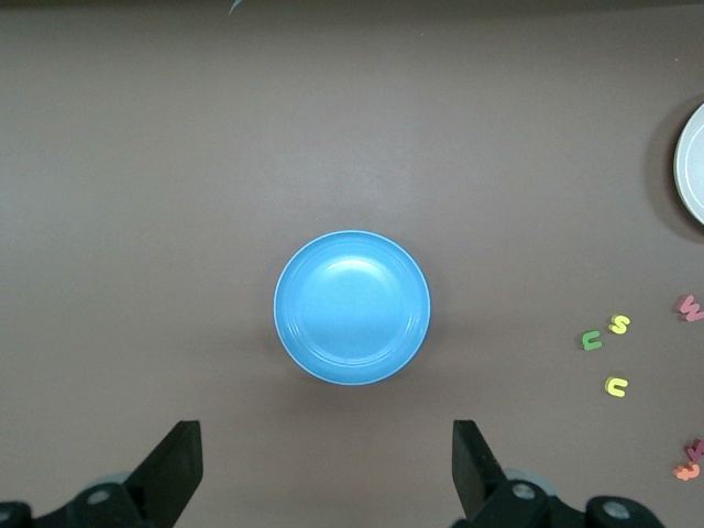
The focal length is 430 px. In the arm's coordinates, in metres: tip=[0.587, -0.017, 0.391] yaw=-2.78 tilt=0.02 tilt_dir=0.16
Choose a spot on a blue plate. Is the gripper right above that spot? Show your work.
Blue plate: at (350, 297)
Spot straight below the gripper: (352, 291)
Error right in the picture ≈ -0.003 m
Error up in the picture ≈ -0.008 m
Picture right, in the arm's axes = (cos(yaw), sin(yaw)) = (cos(-2.78), sin(-2.78)) = (-0.935, -0.354)
Picture up, in the arm's axes = (-sin(yaw), cos(yaw)) = (0.354, -0.935)
Move = error right × picture right + error up × picture up = -0.003 × (-0.935, -0.354) + (-0.008) × (0.354, -0.935) = (0.000, 0.009) m
Goal = tip + move = (0.587, -0.017) + (0.000, 0.009) = (0.587, -0.008) m
Length of the move = √(0.000² + 0.009²) = 0.009 m
Lined up (within 0.02 m)? 0.009 < 0.02, so yes
